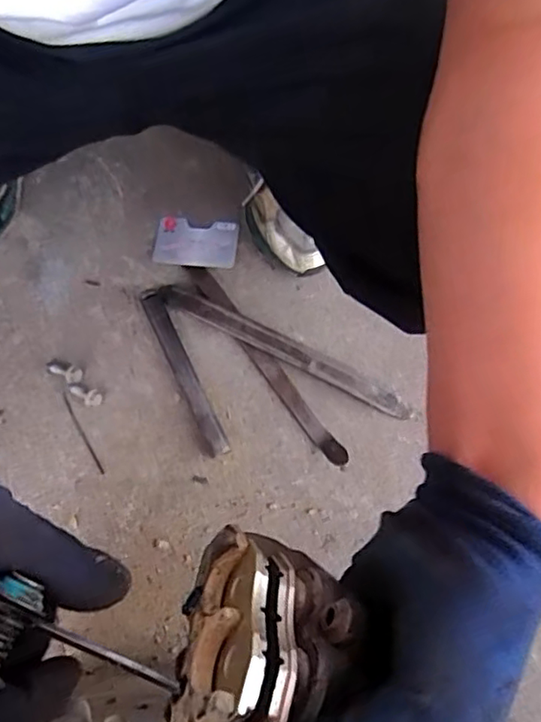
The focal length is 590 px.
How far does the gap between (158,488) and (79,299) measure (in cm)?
21.6

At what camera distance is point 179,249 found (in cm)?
62.6

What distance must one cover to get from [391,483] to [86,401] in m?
0.309

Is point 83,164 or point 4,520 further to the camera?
point 83,164

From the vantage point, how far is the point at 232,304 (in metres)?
0.608

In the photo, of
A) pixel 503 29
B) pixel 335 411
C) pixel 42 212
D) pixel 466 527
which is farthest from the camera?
pixel 42 212

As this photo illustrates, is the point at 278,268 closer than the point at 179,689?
No

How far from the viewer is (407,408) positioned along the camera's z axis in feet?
1.891

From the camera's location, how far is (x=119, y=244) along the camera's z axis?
0.637 metres

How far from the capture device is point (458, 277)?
9.77 inches

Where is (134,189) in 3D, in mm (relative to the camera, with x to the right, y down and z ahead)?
(-150, -189, 648)

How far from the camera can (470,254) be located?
243mm

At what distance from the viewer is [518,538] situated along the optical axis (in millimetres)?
198

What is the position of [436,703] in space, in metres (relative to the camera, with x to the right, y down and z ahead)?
(0.048, 0.099, 0.169)

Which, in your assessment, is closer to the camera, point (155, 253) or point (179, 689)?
point (179, 689)

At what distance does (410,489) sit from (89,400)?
325mm

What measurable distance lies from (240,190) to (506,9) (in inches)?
16.87

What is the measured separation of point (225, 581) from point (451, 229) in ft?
0.578

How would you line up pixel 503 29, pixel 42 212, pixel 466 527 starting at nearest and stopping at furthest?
pixel 466 527 → pixel 503 29 → pixel 42 212

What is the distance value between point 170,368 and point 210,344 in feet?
0.158

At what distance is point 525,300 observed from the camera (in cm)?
22.8

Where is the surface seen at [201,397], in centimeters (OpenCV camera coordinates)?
(-6.8, 3.6, 57.6)

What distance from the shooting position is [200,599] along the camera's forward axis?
241mm
